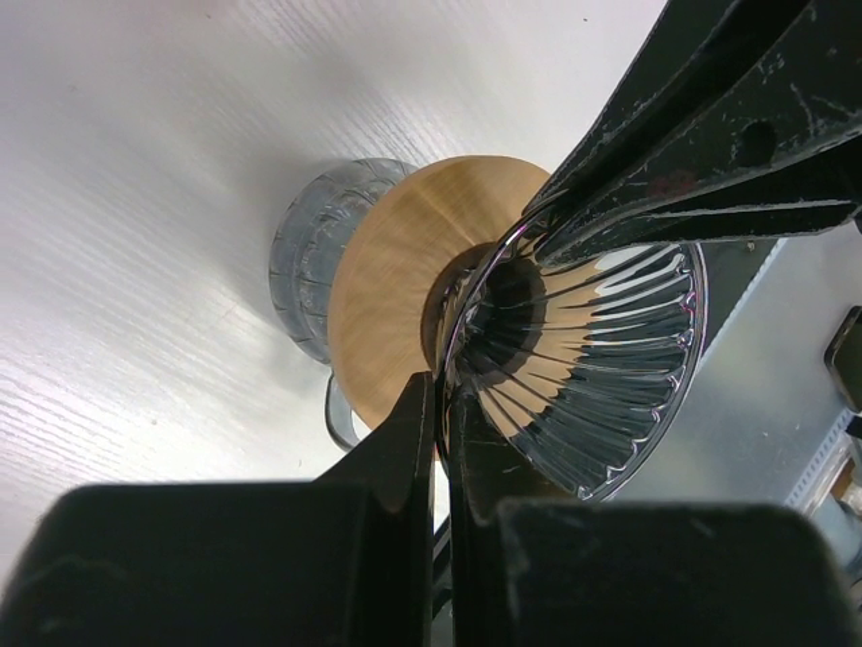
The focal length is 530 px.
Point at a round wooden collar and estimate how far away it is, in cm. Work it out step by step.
Position in the image: (455, 205)
Opposite edges: (340, 384), (481, 156)
Size in pixels = √((481 − 340)² + (384 − 156)²) = 268 px
Actual size ≈ 9.2 cm
Depth = focal length × actual size ÷ size in pixels = 530 × 9.2 ÷ 268 = 18.2 cm
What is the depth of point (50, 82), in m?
0.197
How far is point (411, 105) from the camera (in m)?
0.274
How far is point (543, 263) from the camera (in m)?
0.159
